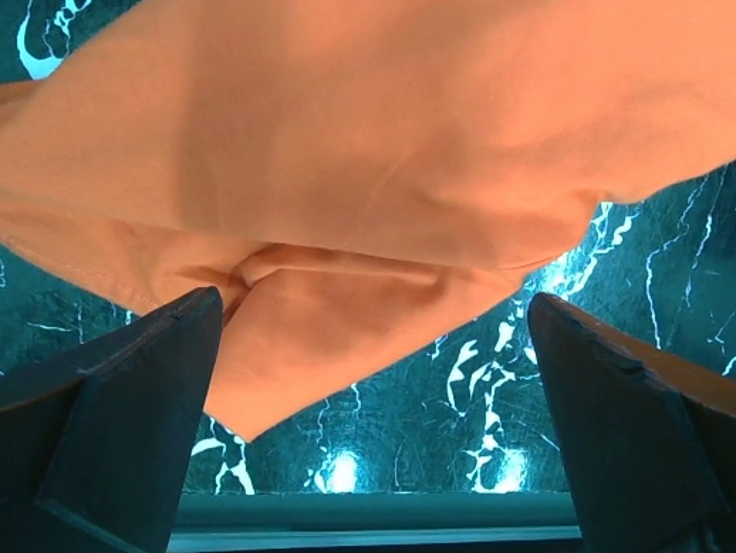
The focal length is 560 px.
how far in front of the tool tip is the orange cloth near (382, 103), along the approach 5.5 centimetres
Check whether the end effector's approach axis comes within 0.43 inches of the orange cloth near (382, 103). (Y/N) N
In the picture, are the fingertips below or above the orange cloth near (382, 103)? below
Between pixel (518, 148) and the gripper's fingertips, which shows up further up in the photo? pixel (518, 148)
